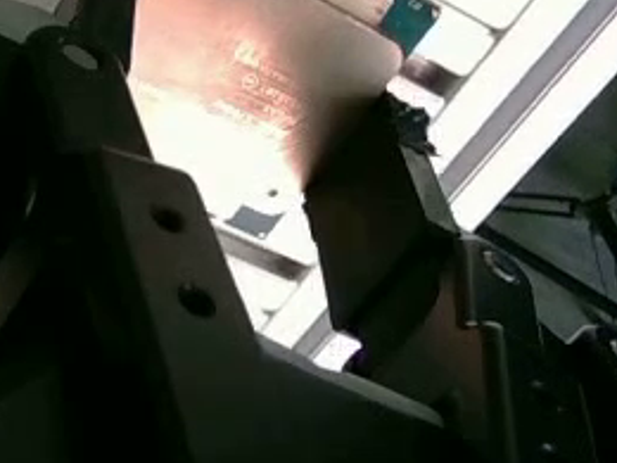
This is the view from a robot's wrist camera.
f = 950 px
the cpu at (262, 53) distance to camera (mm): 144
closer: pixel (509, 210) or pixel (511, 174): pixel (511, 174)
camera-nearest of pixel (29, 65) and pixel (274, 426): pixel (274, 426)
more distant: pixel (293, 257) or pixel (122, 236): pixel (293, 257)
